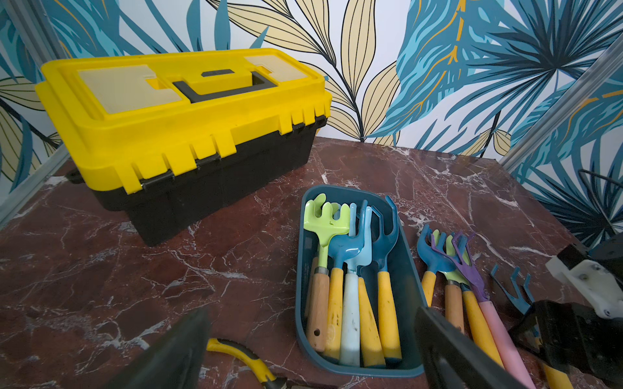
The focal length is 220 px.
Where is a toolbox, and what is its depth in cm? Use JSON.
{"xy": [180, 128], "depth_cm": 23.2}
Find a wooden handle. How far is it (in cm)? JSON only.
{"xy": [316, 322], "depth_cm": 24.8}
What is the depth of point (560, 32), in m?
0.504
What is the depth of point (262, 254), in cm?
33.8
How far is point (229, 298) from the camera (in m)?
0.288
